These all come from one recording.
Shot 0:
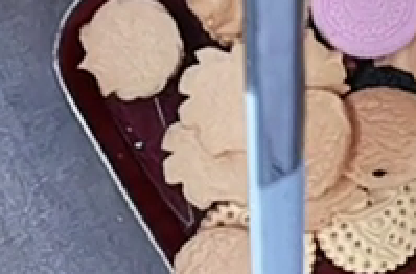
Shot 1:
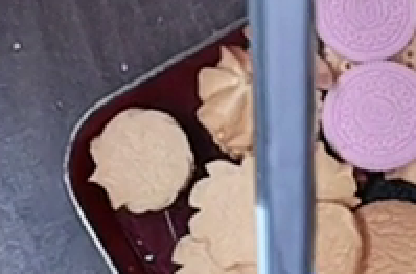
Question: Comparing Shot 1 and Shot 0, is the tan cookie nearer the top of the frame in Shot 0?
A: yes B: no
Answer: A: yes

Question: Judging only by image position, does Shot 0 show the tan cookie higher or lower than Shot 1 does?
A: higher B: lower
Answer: A: higher

